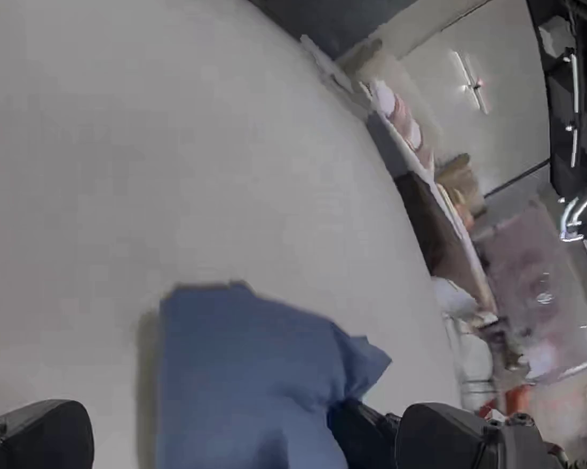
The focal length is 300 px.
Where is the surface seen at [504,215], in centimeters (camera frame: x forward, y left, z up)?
(568.9, -461.7, 50.8)

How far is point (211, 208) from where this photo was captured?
231 mm

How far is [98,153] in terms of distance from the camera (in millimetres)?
170

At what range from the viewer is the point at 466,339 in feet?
11.788

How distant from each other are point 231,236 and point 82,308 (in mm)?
130

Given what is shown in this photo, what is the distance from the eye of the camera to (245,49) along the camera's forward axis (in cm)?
52.7

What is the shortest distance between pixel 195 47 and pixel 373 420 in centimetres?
48.6

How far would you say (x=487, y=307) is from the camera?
357.6 cm

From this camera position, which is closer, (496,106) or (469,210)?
(496,106)

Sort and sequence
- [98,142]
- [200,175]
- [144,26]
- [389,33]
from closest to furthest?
1. [98,142]
2. [200,175]
3. [144,26]
4. [389,33]

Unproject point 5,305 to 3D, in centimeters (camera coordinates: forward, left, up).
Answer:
(9.0, 12.7, -2.9)

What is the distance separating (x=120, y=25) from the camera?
0.867 feet

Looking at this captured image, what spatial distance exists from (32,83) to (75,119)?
5.1cm

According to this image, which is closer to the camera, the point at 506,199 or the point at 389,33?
the point at 389,33

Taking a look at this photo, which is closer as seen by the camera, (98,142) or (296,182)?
(98,142)

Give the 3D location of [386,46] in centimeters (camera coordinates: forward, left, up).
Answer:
(254.6, -95.2, 182.8)

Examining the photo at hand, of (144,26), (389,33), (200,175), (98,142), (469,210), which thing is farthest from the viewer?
(469,210)

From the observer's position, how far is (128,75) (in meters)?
0.233

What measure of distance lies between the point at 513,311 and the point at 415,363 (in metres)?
8.008

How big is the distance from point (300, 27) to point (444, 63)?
1.644 m

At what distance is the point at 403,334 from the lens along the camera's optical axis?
44.3 cm

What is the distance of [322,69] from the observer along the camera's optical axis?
3.091ft

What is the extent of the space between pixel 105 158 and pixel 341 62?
3.156 meters
